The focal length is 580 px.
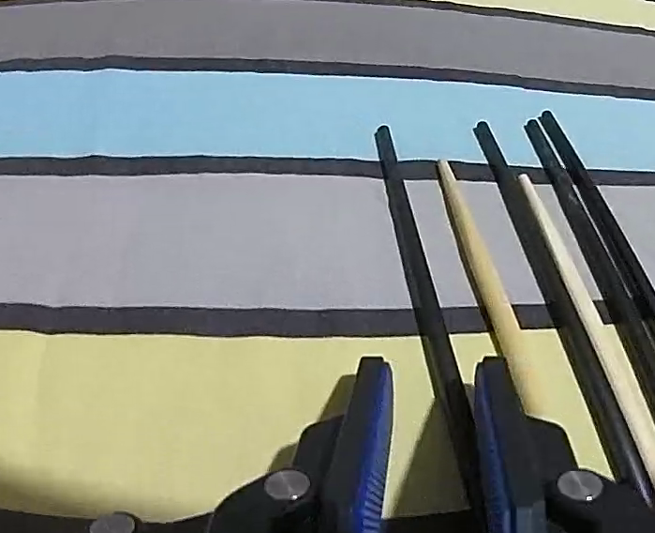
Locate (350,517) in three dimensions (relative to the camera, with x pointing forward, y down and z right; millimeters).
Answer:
(78, 36, 2)

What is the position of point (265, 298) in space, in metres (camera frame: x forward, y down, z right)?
(0.144, 0.008, -0.016)

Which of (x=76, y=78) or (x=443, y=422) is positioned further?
(x=76, y=78)

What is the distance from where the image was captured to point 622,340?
142mm

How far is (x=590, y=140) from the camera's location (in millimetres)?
191

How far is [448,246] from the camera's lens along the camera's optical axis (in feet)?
0.52

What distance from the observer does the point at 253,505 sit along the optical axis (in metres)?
0.08

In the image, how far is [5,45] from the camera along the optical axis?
19.8 centimetres

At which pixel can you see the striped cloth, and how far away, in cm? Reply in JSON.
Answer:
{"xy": [69, 134], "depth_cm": 17.2}

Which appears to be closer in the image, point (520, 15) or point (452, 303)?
point (452, 303)

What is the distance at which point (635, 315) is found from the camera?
0.15 metres

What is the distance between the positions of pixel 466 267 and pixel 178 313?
77 millimetres

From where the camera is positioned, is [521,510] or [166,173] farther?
[166,173]

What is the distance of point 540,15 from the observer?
0.24 m

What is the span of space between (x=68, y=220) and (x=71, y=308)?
2.9 centimetres

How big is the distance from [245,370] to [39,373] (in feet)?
0.17

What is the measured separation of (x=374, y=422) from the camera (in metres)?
0.10

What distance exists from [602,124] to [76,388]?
198 millimetres
